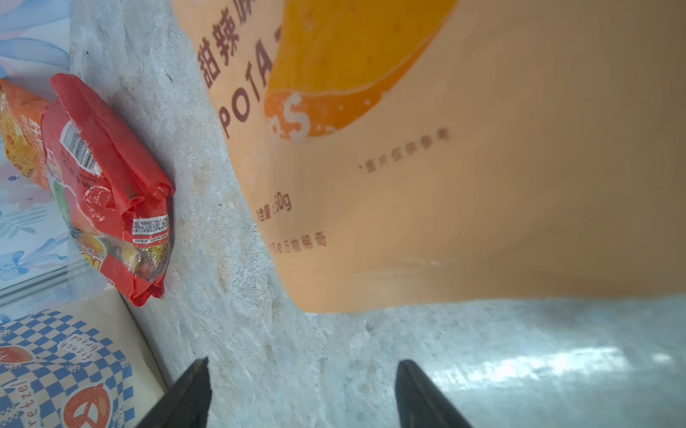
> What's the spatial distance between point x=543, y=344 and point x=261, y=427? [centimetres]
approximately 24.3cm
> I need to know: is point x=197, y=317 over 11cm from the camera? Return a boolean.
true
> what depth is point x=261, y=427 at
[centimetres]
approximately 24.9cm
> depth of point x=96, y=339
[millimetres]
approximately 316mm
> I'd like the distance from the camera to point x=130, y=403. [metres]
approximately 0.314m
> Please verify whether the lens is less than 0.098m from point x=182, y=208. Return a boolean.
false
